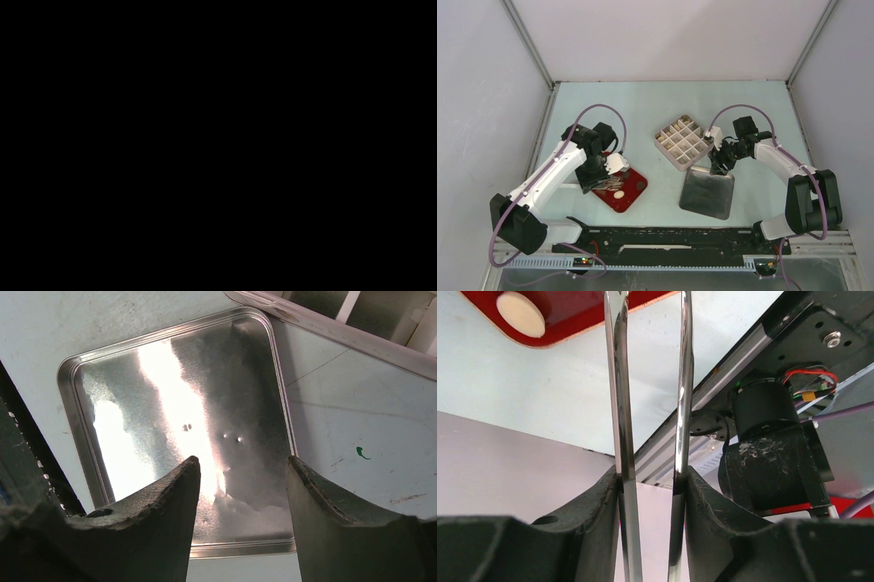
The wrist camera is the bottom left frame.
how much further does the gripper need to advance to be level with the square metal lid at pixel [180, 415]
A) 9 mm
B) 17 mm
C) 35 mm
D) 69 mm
D
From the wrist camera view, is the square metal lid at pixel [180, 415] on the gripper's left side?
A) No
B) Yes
B
